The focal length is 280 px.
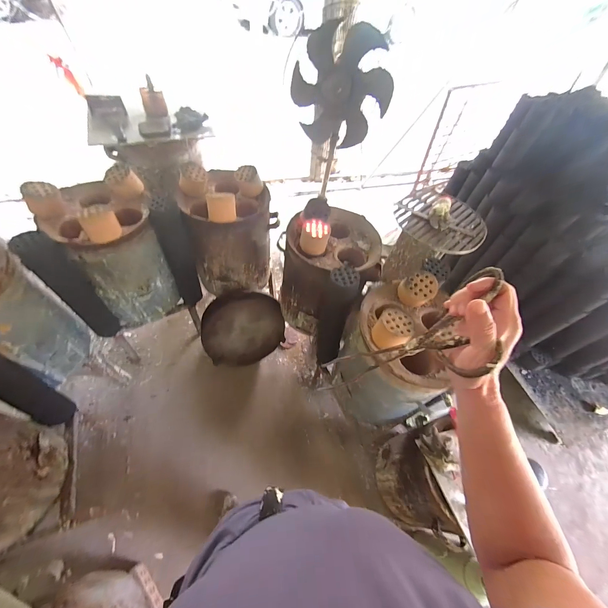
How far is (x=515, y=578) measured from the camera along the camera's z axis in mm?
282

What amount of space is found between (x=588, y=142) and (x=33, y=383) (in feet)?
8.142

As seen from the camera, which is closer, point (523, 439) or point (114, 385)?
point (114, 385)

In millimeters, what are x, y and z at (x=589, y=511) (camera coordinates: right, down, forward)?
(1436, 1045, 1385)

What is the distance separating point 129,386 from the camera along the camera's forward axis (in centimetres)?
145.0

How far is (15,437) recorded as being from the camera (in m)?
0.802

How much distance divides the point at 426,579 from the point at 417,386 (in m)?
0.610

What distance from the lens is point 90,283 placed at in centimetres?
108.4

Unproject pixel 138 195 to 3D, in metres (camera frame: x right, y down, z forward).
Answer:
(-0.654, -0.431, 1.089)

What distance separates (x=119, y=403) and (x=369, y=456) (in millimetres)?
1295

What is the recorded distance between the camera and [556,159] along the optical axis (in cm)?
136.1

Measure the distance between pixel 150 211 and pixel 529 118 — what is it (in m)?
1.774

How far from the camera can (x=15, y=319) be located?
2.843 feet

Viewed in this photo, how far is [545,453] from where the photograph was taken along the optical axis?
151.2cm

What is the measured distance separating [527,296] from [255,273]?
1.501m

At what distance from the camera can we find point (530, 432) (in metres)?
1.644

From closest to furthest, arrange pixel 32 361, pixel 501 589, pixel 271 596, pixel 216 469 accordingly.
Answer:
pixel 271 596 < pixel 501 589 < pixel 32 361 < pixel 216 469

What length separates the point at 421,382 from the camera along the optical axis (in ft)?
2.515

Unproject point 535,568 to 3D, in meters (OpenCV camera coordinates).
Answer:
(0.230, 0.263, 0.275)

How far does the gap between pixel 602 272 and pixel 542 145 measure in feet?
2.161

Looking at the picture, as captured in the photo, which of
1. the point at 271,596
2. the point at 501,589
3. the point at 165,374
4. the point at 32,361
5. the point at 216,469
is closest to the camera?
the point at 271,596

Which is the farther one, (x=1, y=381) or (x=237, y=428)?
(x=237, y=428)
